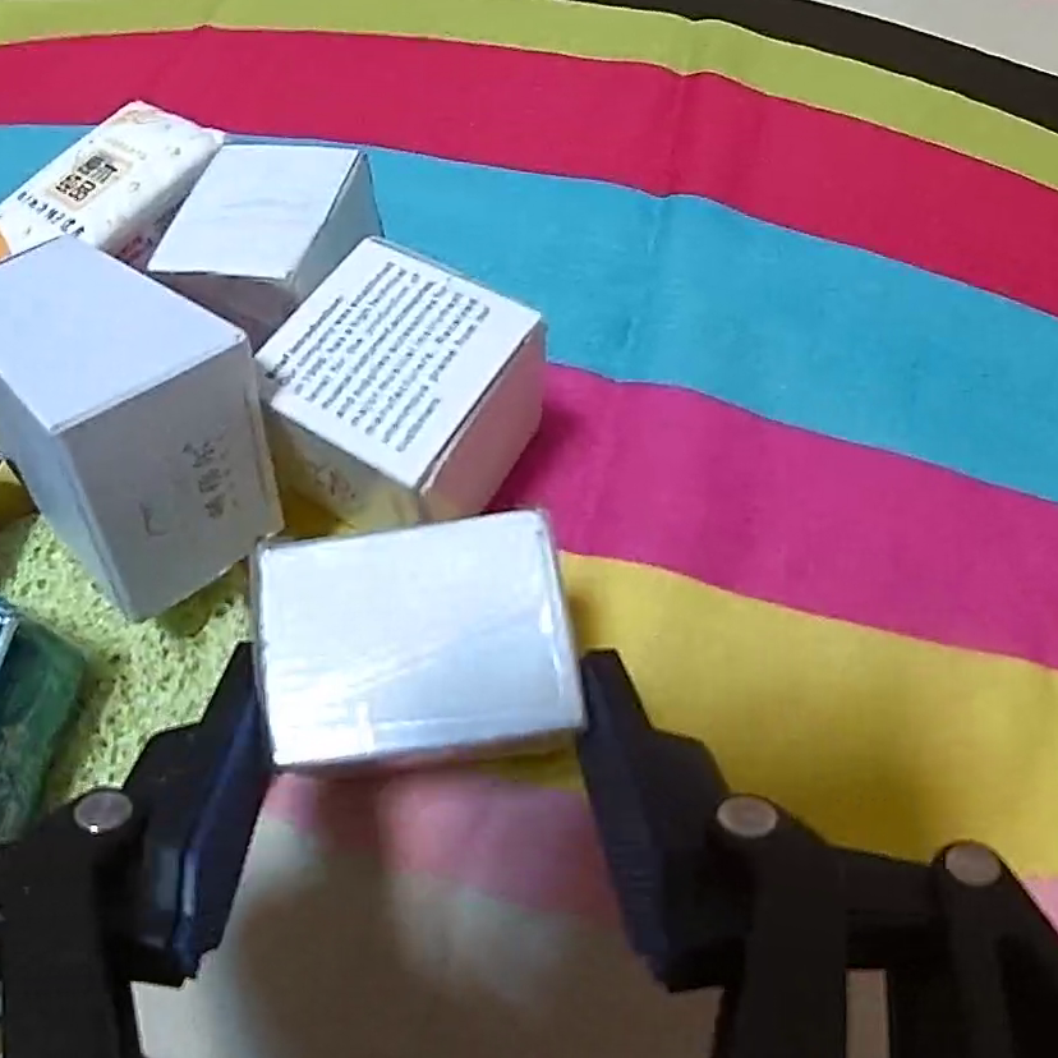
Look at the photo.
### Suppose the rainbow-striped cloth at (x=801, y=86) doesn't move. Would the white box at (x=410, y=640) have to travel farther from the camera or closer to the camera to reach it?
farther

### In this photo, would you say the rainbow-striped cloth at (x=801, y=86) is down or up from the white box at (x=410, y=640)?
up

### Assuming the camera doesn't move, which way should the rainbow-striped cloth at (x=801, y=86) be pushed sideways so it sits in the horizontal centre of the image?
left

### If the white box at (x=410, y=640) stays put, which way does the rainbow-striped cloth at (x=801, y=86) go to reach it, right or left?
left

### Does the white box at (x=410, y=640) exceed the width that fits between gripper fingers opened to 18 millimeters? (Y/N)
Y

